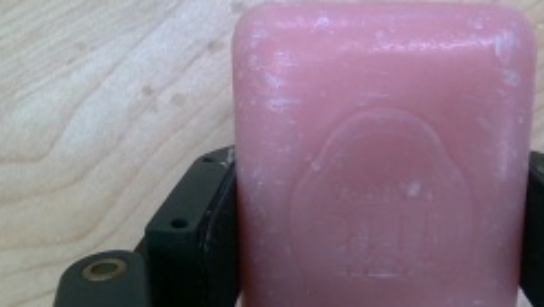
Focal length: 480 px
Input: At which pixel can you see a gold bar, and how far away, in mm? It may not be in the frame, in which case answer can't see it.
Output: can't see it
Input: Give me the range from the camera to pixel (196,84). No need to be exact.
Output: 134 mm
